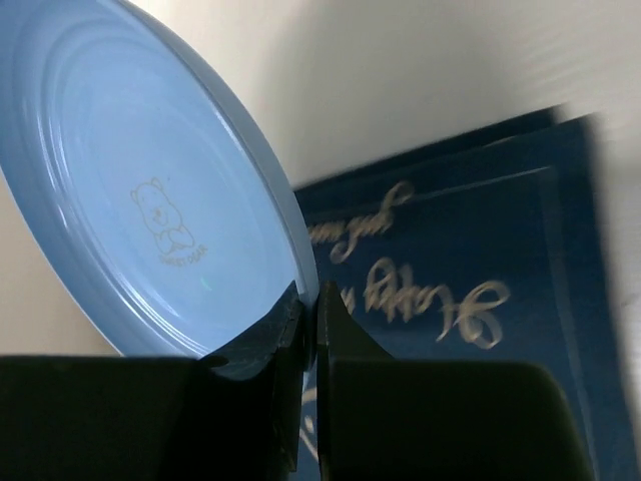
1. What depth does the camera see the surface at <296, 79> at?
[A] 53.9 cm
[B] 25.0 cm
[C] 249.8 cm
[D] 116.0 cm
B
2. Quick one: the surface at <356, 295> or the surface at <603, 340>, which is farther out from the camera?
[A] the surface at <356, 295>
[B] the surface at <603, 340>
A
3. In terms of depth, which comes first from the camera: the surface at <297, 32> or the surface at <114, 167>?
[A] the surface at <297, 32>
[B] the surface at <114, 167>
B
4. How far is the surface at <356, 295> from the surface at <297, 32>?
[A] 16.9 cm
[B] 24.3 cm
A
